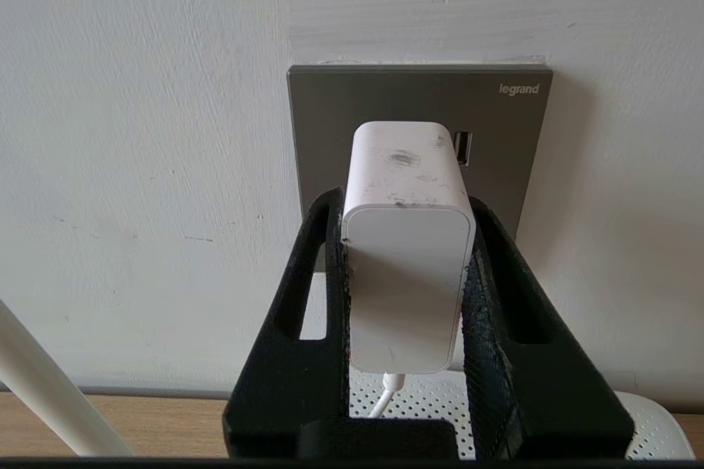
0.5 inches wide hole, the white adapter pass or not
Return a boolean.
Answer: false
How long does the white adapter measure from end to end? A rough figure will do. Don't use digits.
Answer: three inches
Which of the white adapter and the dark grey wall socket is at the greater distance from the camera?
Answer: the dark grey wall socket
